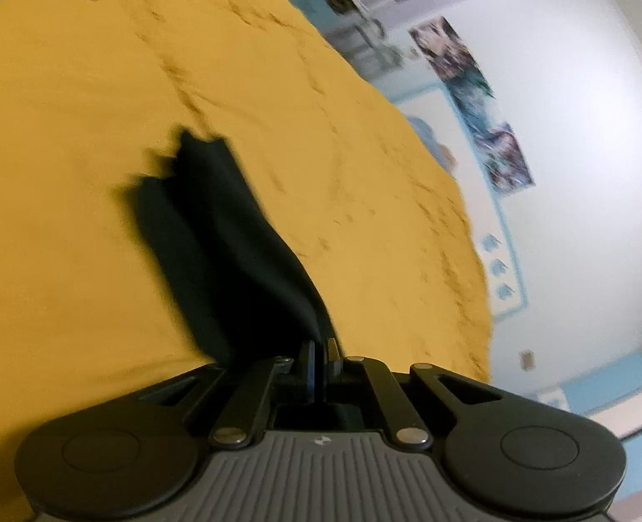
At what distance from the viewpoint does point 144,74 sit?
18.1cm

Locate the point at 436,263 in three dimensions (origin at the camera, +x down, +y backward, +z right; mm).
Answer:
(9, -1178, 460)

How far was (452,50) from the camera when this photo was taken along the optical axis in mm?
1573

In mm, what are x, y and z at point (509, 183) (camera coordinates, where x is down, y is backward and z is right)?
(-510, -1702, 1217)

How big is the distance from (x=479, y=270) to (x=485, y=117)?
1.00 m

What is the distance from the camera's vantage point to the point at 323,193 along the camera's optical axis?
410mm

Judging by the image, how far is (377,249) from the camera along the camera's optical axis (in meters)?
0.55

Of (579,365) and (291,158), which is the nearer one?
(291,158)

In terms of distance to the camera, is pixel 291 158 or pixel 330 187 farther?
pixel 330 187

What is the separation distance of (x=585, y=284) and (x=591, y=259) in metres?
0.19

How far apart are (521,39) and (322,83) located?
1.94m

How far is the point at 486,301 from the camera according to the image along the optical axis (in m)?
1.52

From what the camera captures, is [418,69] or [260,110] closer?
[260,110]

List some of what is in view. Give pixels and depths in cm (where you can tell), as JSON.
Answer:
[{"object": "pants", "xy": [220, 243]}, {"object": "yellow bedcover", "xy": [70, 159], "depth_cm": 11.8}]

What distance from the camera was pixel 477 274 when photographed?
149.6 cm

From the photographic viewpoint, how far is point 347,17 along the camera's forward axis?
1.40m

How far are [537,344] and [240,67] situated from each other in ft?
8.05

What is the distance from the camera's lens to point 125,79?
0.16 metres
